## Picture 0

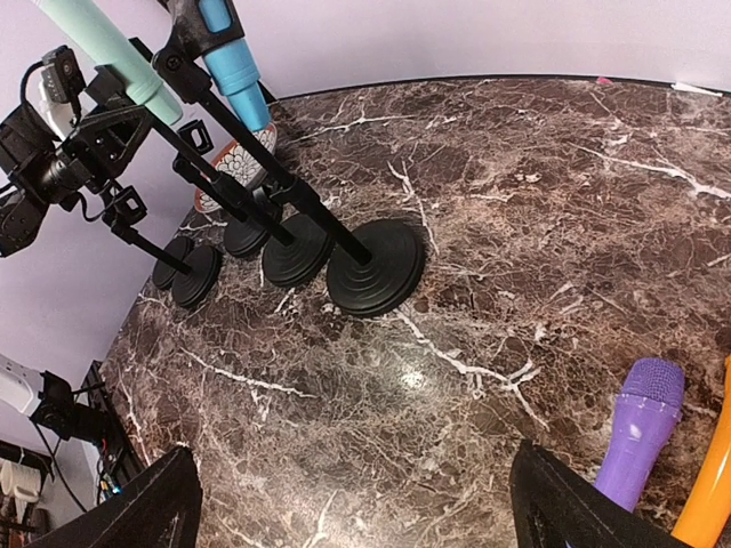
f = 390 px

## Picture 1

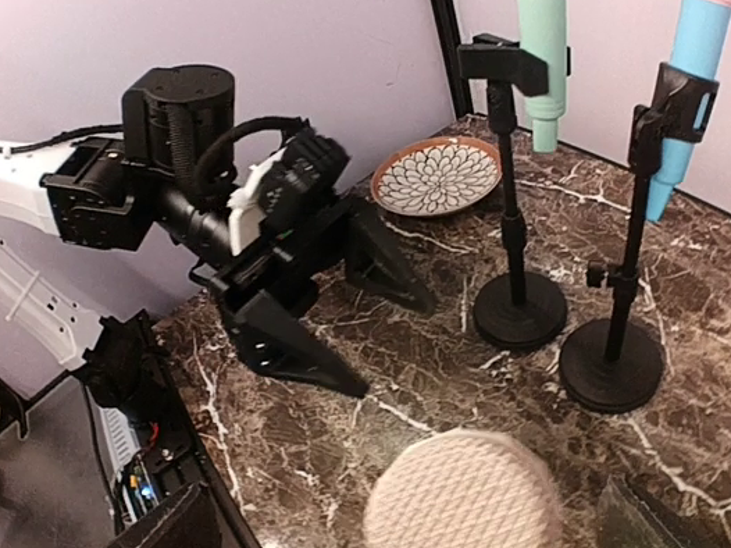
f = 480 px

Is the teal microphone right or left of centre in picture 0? left
